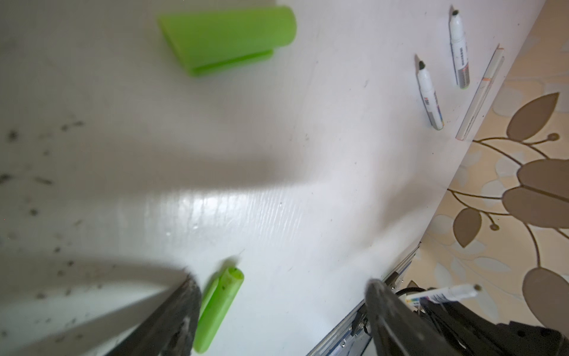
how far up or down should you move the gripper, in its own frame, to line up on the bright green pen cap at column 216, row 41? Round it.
Up by 9 centimetres.

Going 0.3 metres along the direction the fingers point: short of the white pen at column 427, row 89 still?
No.

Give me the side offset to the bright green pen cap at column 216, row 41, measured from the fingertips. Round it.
Left by 2 centimetres.

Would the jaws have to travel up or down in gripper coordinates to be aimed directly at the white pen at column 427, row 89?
Up.

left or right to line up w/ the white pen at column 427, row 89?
Right.

